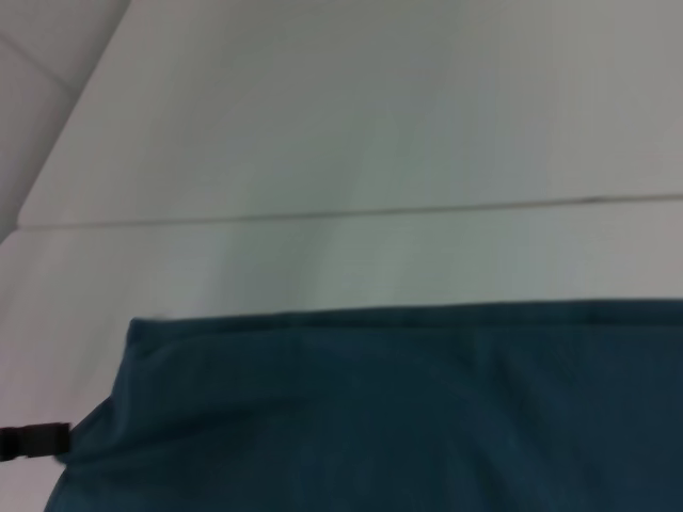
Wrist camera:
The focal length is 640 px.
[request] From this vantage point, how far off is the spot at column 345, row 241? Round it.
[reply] The spot at column 345, row 241 appears at a camera distance of 48 cm.
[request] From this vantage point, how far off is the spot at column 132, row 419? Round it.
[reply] The spot at column 132, row 419 appears at a camera distance of 50 cm.
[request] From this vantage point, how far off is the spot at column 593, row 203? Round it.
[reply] The spot at column 593, row 203 appears at a camera distance of 38 cm.
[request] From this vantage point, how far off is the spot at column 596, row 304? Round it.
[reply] The spot at column 596, row 304 appears at a camera distance of 35 cm.
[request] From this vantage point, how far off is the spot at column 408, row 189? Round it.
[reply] The spot at column 408, row 189 appears at a camera distance of 47 cm.
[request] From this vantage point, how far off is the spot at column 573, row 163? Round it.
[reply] The spot at column 573, row 163 appears at a camera distance of 40 cm.
